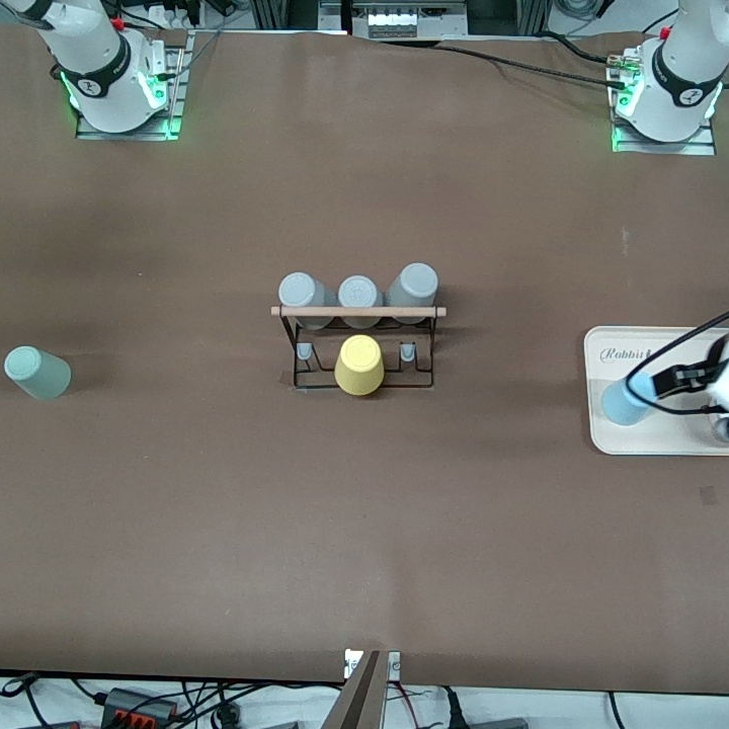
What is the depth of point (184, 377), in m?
1.112
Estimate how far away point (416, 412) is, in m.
1.094
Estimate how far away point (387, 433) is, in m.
1.080
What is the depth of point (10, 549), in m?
1.018
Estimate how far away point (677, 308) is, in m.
1.147
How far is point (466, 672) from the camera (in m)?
0.963
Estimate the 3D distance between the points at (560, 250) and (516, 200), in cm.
12.5
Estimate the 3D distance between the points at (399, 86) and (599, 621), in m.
1.022
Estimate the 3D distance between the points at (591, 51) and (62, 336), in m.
1.126
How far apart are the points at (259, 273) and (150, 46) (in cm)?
52.9
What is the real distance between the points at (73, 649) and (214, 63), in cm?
108.8
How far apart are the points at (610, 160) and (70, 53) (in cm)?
96.9
